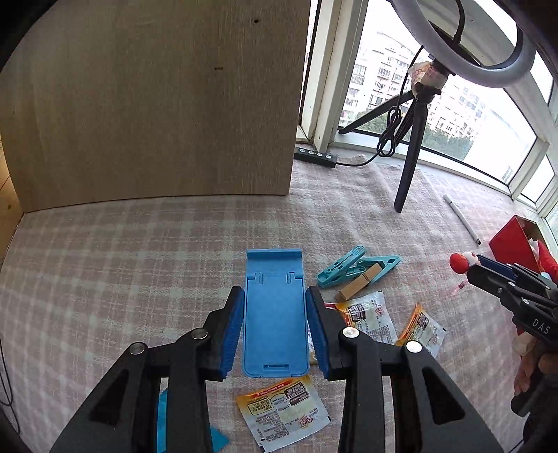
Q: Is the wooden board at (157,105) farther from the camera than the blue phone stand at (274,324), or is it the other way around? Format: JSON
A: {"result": "wooden board"}
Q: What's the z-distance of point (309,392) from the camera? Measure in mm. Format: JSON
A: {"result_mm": 140}
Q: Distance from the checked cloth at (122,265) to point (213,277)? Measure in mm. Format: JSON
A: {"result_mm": 107}
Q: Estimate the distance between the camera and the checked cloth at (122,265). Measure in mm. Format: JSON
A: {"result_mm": 188}
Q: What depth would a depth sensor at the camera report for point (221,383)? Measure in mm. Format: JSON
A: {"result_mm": 139}
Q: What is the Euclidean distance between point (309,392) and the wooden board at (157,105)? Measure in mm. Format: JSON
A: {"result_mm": 306}
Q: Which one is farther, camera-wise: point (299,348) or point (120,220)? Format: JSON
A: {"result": "point (120,220)"}
